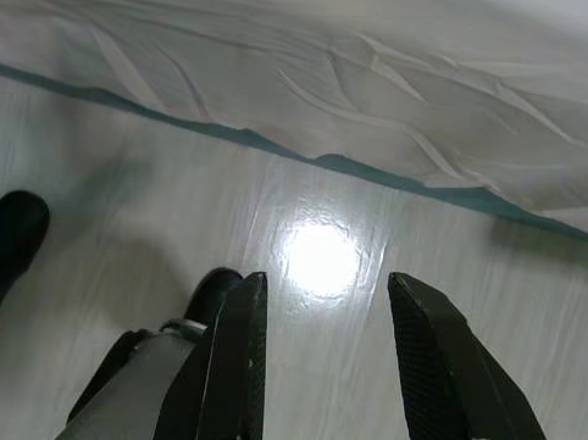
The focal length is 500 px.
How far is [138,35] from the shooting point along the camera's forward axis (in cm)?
30.8

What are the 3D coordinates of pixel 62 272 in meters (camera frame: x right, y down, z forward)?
(-0.298, 0.067, 0.632)

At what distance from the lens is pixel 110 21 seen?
30.1cm

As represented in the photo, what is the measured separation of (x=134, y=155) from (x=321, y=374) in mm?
381

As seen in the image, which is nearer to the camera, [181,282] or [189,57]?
[189,57]

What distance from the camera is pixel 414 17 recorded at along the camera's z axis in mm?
239

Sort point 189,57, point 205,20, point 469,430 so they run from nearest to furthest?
point 469,430 < point 205,20 < point 189,57

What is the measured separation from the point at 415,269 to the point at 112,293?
15.85 inches

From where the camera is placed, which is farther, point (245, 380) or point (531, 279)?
point (531, 279)

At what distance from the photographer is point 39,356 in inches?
24.82

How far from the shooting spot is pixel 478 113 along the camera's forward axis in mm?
293

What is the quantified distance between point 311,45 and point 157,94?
19.2cm

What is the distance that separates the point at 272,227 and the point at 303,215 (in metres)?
0.044

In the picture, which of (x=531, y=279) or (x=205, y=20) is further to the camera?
(x=531, y=279)

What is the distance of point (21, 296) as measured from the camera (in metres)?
0.629

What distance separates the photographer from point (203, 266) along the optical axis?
65.4 centimetres

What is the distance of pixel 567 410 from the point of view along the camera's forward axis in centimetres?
69.9

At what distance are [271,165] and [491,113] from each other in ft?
1.302

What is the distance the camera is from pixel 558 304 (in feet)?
2.262

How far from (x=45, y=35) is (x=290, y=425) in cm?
54.1

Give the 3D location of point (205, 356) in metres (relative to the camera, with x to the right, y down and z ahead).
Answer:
(-0.015, 0.022, 0.081)

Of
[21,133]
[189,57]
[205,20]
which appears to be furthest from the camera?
[21,133]

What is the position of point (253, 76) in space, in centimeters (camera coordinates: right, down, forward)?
(-2.7, -9.2, 31.9)
